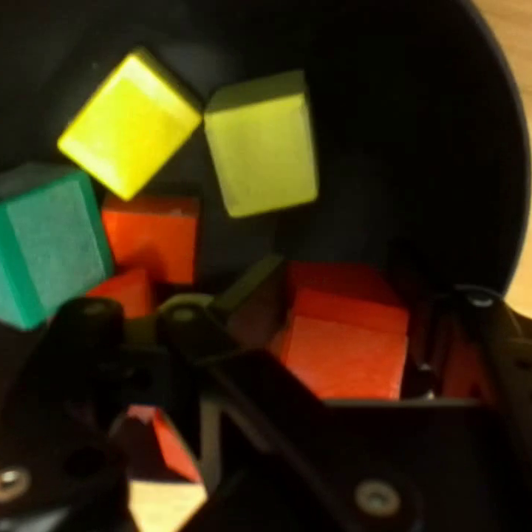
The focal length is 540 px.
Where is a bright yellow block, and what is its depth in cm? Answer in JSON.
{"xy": [137, 120], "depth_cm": 16.1}
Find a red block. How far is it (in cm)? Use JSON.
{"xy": [150, 224], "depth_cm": 17.9}
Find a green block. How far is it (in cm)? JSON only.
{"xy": [22, 224], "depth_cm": 15.2}
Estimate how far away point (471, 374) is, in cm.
10.3
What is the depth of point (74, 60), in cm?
16.9
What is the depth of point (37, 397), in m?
0.092
